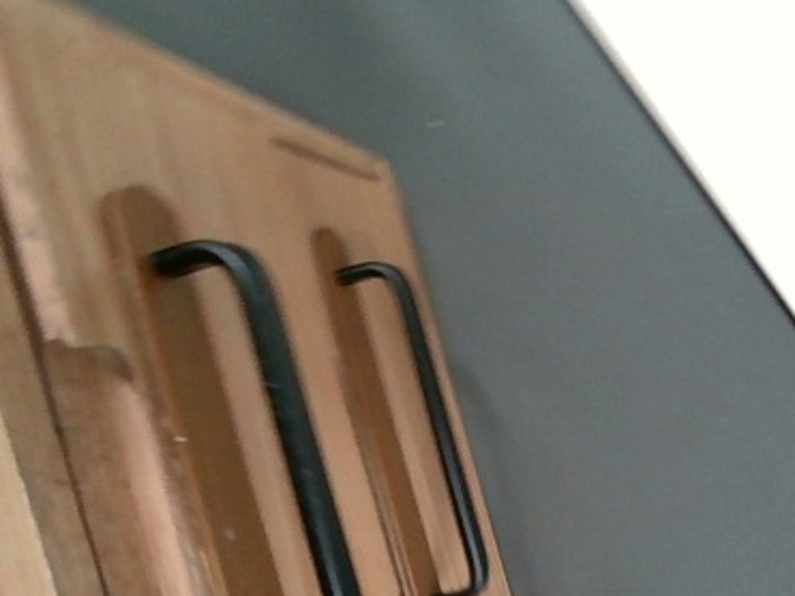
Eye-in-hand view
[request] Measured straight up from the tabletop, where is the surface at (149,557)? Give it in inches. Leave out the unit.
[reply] 12.1
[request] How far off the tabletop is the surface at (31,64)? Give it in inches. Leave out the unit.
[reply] 11.9
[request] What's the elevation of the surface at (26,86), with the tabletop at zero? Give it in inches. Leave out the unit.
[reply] 12.1
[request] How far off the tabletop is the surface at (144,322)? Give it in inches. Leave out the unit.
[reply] 11.4
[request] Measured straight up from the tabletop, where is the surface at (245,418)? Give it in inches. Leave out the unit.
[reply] 9.9
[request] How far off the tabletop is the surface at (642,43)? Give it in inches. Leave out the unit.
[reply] 0.0
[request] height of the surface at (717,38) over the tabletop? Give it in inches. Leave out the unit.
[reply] 0.0
